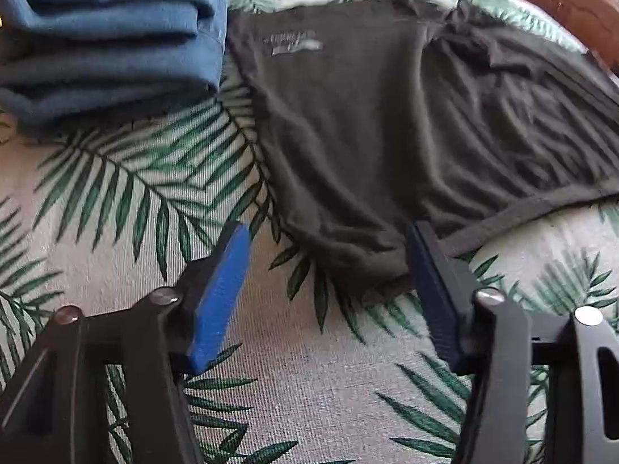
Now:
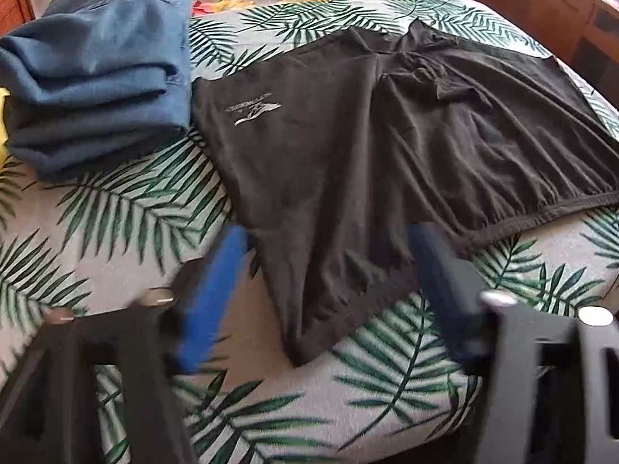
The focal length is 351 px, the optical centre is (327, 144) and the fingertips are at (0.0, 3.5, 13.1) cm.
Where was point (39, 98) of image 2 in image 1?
[30, 22]
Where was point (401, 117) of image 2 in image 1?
[454, 76]
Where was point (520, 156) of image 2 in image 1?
[571, 132]
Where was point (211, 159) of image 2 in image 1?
[243, 129]
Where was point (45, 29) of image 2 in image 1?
out of view
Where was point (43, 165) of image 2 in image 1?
[26, 113]
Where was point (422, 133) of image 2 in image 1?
[476, 93]
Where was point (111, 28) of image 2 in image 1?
out of view
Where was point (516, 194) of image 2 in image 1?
[571, 165]
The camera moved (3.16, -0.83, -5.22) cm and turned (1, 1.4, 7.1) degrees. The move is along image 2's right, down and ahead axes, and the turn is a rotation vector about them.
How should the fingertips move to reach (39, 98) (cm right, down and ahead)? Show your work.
In image 1: (30, 22)
Lens distortion: significant, but it mostly cancels in the depth
With the camera's turn undone = (30, 22) rotated by (-1, -1.4, -7.1) degrees = (4, 65)
Shift in x = 4 - 39 = -35 px
Pixels from centre = 4 - 327 = -323 px
Depth = (focal length · move right - pixels from centre · move ahead) / shift = (351 · 3.16 - (-323) · (-5.22)) / (-35) = (1109.16 - 1686.06) / (-35) = -576.9 / (-35) = 16.5 cm
Right of the camera ≈ -18.2 cm
Down from the camera ≈ -2.9 cm
Offset = (right, down, depth) - fingertips = (-18.2, -2.9, 16.5) - (0.0, 3.5, 13.1) = (-18.2, -6.4, 3.4) cm
Between the fingers? no
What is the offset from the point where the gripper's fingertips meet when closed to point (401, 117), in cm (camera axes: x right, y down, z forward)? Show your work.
In image 1: (454, 76)
Lens distortion: too large to triangulate
Depth by eye ≈ 26.7 cm
Right of the camera ≈ 5.8 cm
Down from the camera ≈ -2.0 cm
Offset = (right, down, depth) - fingertips = (5.8, -2.0, 26.7) - (0.0, 3.5, 13.1) = (5.8, -5.5, 13.6) cm
Between the fingers? no
